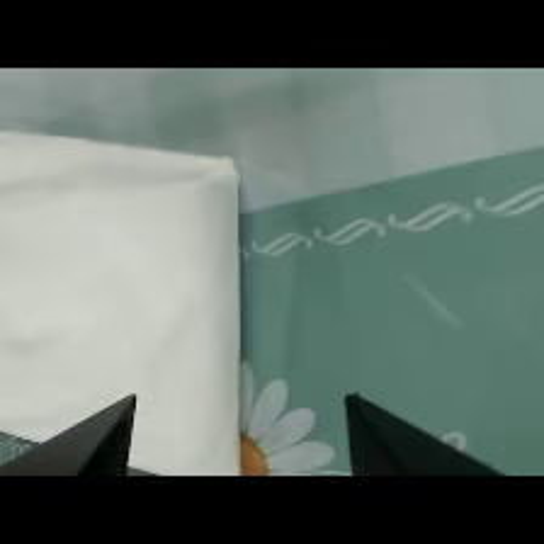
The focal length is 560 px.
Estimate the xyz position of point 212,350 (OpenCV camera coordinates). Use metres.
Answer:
(-0.013, 0.026, 0.294)

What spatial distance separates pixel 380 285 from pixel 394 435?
0.338 feet

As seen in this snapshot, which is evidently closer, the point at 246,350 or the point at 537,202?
the point at 537,202

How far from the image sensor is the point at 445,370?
0.778ft

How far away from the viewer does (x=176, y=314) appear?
0.299 m

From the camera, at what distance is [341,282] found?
10.15 inches

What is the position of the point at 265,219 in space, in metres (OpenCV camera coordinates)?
(0.015, -0.041, 0.277)

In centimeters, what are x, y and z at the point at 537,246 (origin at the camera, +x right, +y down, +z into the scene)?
(11.3, -2.1, 21.0)

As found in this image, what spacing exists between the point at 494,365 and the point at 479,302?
0.086ft

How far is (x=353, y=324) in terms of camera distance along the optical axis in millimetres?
258

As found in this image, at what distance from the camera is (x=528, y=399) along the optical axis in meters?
0.220

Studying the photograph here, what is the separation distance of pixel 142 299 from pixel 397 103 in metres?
0.164

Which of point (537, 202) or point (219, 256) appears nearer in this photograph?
point (537, 202)

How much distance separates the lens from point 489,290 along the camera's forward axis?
222 millimetres

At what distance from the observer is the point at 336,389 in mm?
270

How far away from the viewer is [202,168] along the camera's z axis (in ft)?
0.924

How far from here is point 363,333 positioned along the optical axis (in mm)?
256

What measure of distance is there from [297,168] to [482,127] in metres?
0.080

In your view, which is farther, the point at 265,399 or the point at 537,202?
the point at 265,399

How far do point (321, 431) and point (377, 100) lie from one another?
0.157m

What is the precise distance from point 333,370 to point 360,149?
4.06 inches
